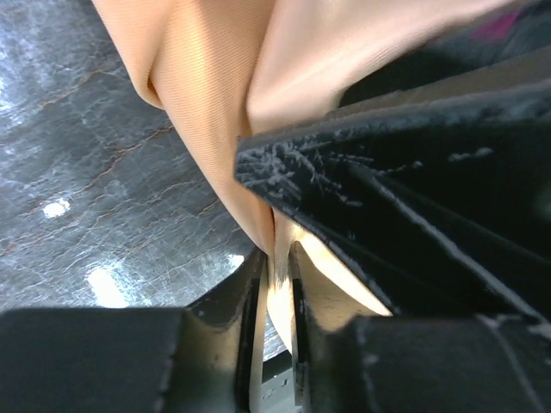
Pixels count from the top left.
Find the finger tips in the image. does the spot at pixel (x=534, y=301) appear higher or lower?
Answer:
lower
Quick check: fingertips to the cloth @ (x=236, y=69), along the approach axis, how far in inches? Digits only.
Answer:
0.5
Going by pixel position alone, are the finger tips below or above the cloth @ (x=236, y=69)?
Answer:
below
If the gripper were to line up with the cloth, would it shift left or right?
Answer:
left
